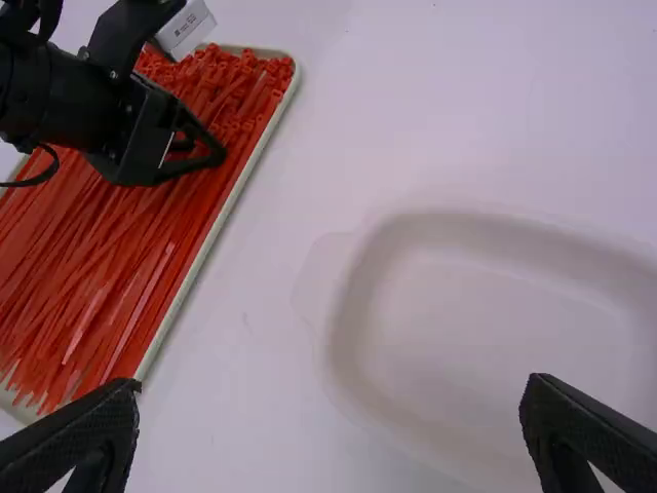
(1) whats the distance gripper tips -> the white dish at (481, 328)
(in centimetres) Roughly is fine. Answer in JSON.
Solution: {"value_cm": 18}
